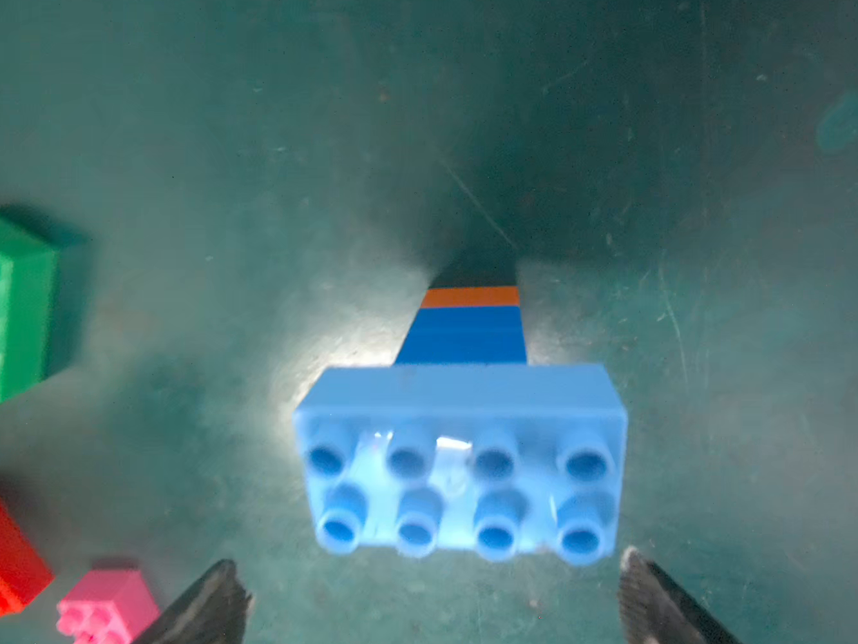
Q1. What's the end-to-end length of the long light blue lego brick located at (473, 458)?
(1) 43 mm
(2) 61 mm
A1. 2

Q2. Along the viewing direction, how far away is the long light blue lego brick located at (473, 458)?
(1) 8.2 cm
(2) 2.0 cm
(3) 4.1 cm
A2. 1

